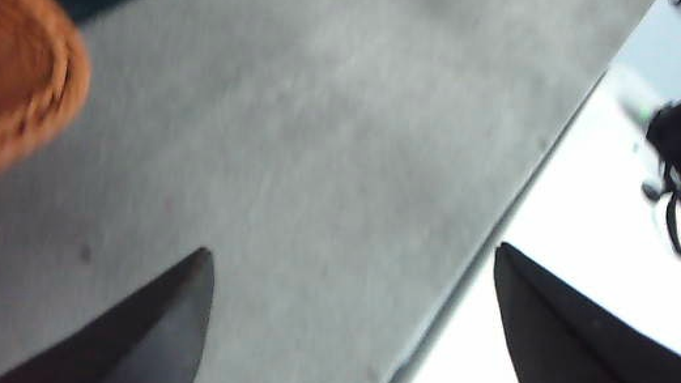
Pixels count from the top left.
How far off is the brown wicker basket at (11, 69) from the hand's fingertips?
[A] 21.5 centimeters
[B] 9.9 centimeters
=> A
